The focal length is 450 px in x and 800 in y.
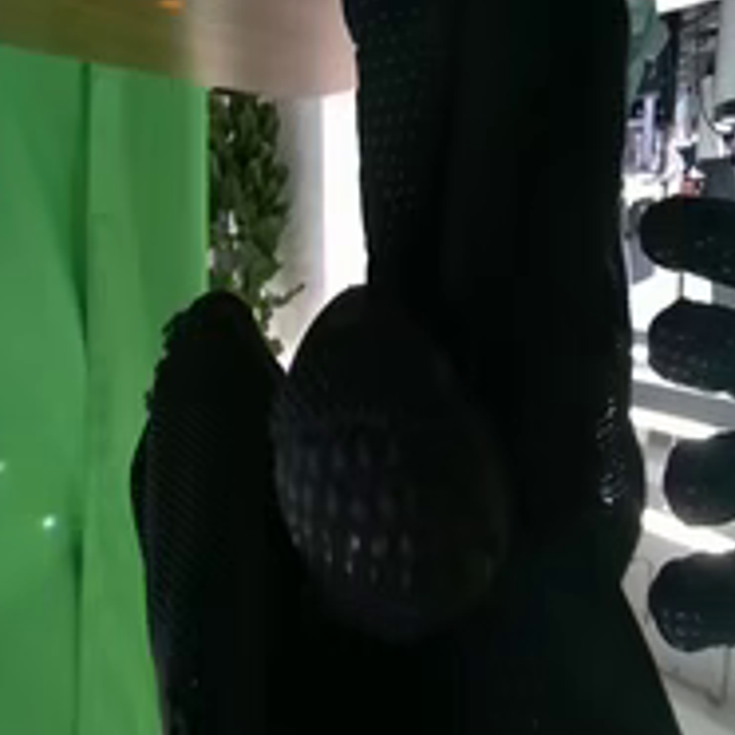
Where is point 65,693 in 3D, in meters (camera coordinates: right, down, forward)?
(-0.726, 0.441, 1.075)

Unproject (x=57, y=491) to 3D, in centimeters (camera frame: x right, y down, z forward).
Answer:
(-71.8, 16.2, 102.6)

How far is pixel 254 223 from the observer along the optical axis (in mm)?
2055

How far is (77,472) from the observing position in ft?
3.46

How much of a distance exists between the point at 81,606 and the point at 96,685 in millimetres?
129

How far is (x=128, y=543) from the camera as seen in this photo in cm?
115.3

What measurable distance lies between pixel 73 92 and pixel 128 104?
0.368 feet

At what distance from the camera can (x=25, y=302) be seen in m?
0.94

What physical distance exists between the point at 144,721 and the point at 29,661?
30.3 centimetres

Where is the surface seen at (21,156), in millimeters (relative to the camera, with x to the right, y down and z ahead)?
(-727, -250, 916)

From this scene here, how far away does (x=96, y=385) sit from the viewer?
1.06 m

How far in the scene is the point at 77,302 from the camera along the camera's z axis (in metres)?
1.02

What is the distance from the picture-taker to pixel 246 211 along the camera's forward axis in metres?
2.02

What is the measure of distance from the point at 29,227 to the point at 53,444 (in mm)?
277

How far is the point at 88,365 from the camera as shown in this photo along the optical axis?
104.8 cm

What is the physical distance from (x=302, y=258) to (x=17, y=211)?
4.428ft

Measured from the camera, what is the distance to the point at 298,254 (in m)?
2.19

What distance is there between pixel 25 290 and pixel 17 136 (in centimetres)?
18.1
